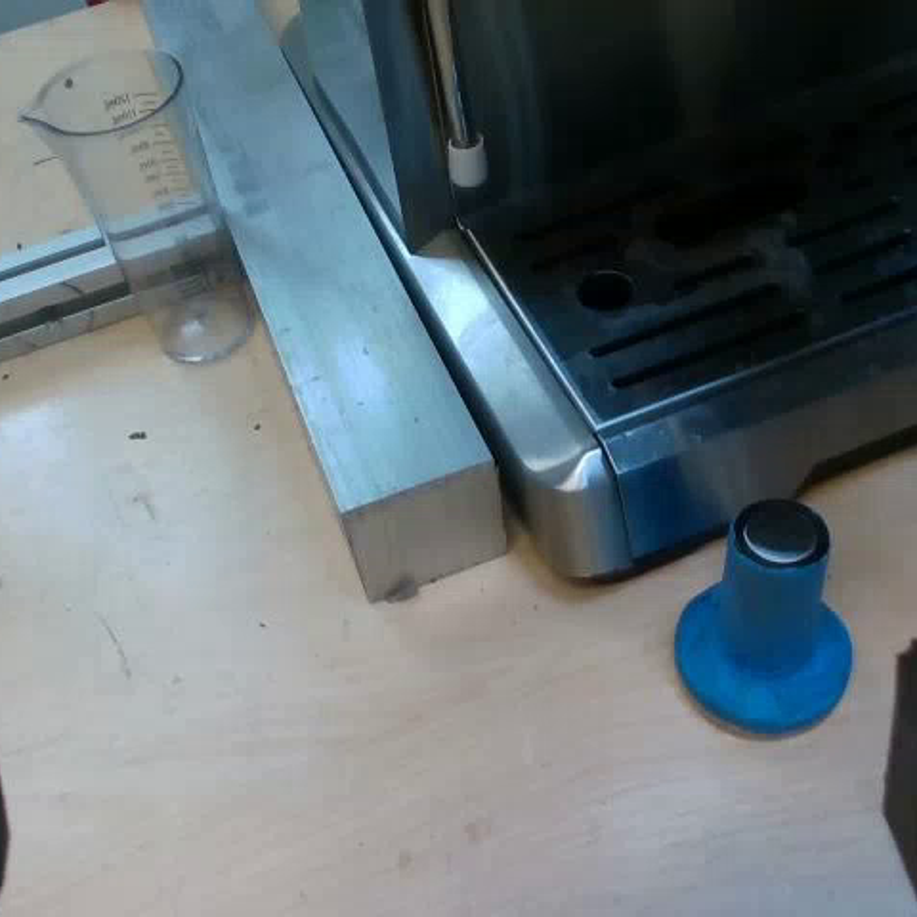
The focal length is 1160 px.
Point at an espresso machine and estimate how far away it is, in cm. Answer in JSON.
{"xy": [694, 234], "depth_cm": 39.8}
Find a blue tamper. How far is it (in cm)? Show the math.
Location: (763, 648)
Endpoints: (677, 637), (827, 607)
Size in pixels = √((827 − 677)² + (637 − 607)²) = 153 px
Actual size ≈ 4.6 cm
Depth = focal length × actual size ÷ size in pixels = 1160 × 4.6 ÷ 153 = 34.9 cm
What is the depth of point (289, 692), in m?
0.372
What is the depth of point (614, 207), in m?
0.409
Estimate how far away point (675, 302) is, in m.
0.375
